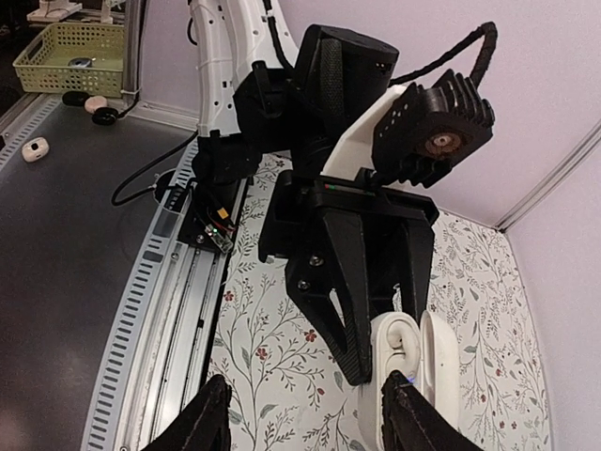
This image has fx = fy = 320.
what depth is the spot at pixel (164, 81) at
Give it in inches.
About 22.3in.
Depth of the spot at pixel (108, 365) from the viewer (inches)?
I'd say 12.5in.
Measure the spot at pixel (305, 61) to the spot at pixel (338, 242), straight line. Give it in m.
My estimate is 0.145m.
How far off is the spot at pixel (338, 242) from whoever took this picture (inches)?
Around 5.6in.
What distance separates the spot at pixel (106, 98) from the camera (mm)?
573mm from the camera.
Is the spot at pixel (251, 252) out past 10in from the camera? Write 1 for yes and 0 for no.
1
